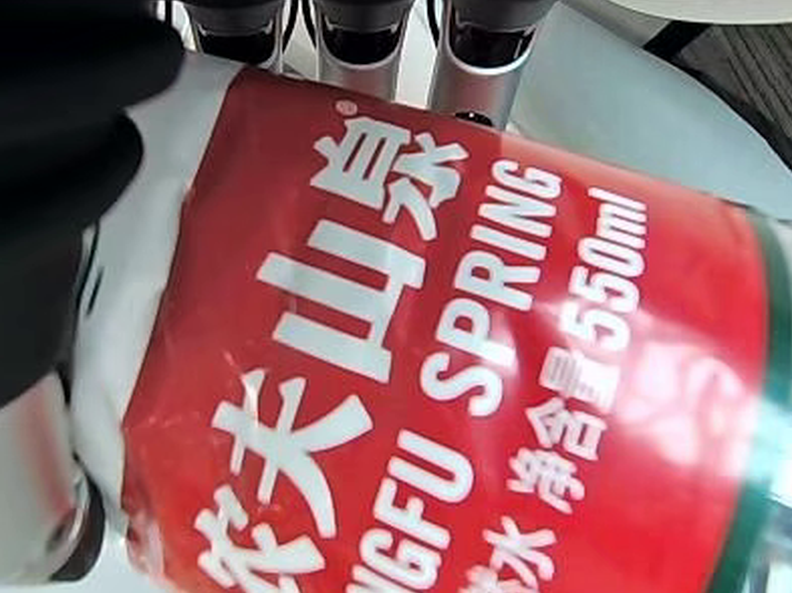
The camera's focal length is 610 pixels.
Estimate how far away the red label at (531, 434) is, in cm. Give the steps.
Actual size: about 7.1 cm
Opposite edges: (156, 332), (741, 492)
Size in pixels = sqrt((741 - 156)^2 + (492 - 332)^2) = 606 px
Distance = focal length * actual size / size in pixels = 610 * 7.1 / 606 = 7.1 cm
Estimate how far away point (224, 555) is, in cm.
7.4
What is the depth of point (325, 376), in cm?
7.4
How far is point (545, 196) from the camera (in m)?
0.079
